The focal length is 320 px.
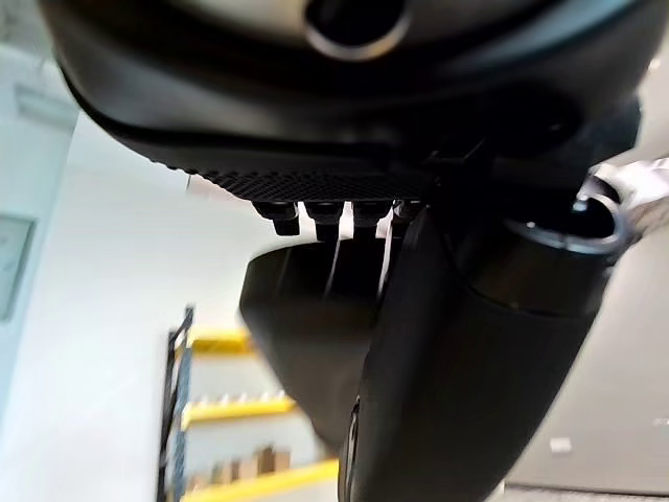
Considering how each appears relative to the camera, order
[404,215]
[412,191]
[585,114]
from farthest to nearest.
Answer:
[404,215] → [412,191] → [585,114]

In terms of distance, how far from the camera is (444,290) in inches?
2.60

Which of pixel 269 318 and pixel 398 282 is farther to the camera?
pixel 269 318

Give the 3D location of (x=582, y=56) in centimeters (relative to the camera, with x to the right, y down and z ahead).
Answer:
(3.0, -2.8, 4.1)

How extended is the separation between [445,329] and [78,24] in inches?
3.05

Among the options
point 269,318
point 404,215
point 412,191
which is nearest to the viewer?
point 412,191

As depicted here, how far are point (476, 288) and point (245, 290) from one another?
0.318 ft

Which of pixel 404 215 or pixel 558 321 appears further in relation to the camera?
pixel 404 215

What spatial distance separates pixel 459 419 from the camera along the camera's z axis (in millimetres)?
77

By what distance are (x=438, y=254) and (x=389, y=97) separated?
0.105ft

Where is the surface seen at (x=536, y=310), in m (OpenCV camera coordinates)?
(0.037, 0.008, 0.062)

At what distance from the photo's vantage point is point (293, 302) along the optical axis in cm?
12.1

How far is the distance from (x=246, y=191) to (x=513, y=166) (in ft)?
0.201

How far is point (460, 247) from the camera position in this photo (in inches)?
2.45

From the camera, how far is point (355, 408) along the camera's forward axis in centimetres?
11.6

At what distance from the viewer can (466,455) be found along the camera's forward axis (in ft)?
0.269

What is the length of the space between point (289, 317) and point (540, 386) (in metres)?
0.085

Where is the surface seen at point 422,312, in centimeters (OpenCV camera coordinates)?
(1.7, 1.0, 7.2)

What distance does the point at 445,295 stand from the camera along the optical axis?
0.216 ft

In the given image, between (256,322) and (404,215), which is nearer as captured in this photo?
(404,215)

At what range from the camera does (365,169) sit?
61 mm

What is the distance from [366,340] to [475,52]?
93 millimetres

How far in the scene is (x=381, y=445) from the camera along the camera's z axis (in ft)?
0.291
